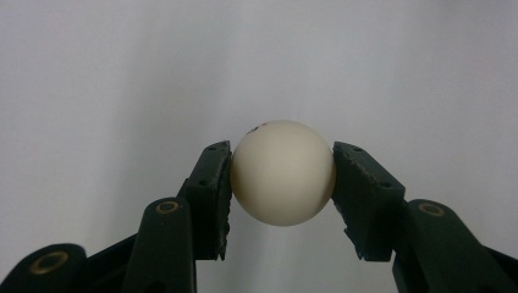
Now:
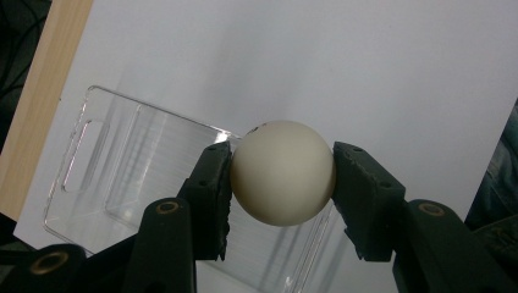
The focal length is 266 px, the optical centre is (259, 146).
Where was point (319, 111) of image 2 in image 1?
out of view
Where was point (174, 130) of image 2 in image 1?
out of view
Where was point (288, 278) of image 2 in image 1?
out of view
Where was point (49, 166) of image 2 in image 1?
out of view
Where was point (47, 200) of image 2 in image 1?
out of view
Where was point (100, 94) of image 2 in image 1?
out of view
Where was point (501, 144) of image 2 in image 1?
out of view
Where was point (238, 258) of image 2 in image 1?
out of view
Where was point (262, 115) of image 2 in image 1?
out of view
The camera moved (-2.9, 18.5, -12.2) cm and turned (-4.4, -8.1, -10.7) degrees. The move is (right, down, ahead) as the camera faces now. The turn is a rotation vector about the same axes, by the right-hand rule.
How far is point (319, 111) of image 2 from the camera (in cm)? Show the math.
Match in image 1: out of view, so can't triangulate
Depth by eye ≈ 29.1 cm
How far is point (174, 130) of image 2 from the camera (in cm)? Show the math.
Match in image 1: out of view, so can't triangulate
Depth by eye ≈ 32.6 cm
